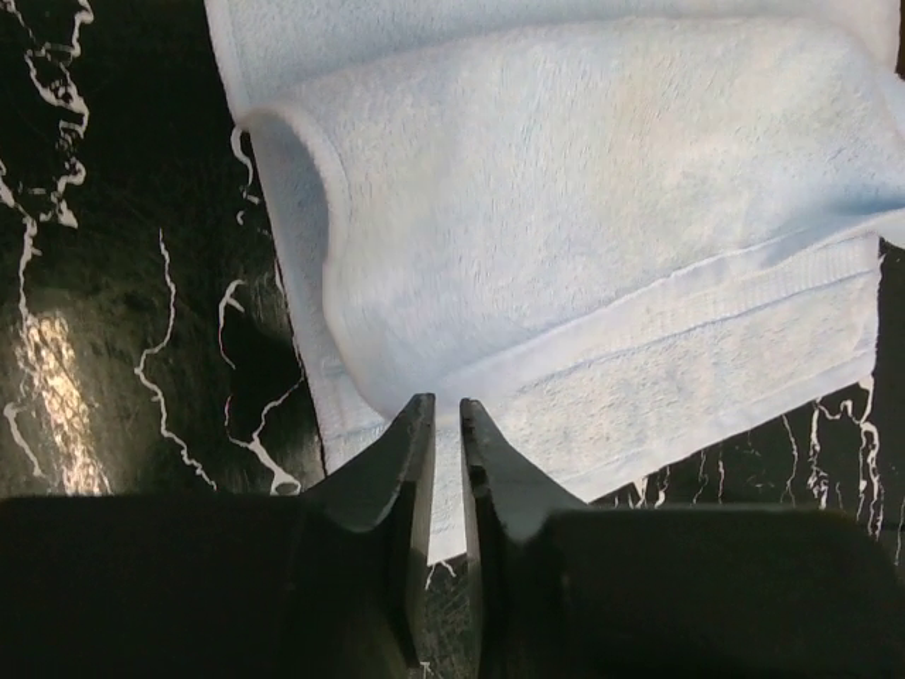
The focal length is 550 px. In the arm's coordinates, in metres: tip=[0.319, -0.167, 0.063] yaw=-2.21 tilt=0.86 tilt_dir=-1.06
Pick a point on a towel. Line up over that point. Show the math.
Towel: at (567, 225)
Spot straight below the gripper: (387, 386)
Gap right in the image ≈ 0.070 m
Gap up in the image ≈ 0.060 m
Image right, in the arm's axes = (cos(yaw), sin(yaw)) = (cos(-2.21), sin(-2.21)) = (-0.597, -0.803)
Image up, in the arm's axes = (-sin(yaw), cos(yaw)) = (0.803, -0.597)
Move = gap right × image right + gap up × image up = 0.070 × (-0.597, -0.803) + 0.060 × (0.803, -0.597) = (0.006, -0.092) m
Goal = tip + move = (0.319, -0.167) + (0.006, -0.092) = (0.325, -0.259) m
Distance to move = √(0.006² + (-0.092)²) = 0.092 m
Already lined up (within 0.02 m)? 0.092 ≥ 0.02, so no
